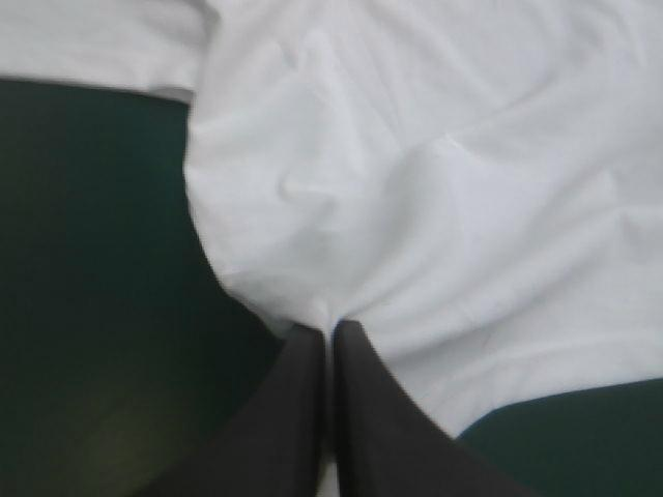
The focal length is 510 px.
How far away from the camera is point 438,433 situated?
7.4 centimetres

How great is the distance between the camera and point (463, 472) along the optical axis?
0.063m

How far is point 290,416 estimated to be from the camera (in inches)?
3.06

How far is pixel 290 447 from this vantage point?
6.9 cm

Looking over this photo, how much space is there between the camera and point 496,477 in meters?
0.062

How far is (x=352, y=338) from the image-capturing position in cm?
10.5

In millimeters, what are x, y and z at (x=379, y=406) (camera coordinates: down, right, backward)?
(29, 8, -81)

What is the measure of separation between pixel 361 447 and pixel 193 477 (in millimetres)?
22

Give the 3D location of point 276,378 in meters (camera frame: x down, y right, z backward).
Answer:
(0.027, -0.009, -0.089)

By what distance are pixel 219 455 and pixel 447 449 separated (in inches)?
1.19

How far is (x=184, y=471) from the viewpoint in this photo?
6.3 cm

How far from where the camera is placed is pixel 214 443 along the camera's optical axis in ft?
0.227

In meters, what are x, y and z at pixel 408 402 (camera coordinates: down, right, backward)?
(0.029, 0.013, -0.083)

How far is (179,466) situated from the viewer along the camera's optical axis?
63 mm
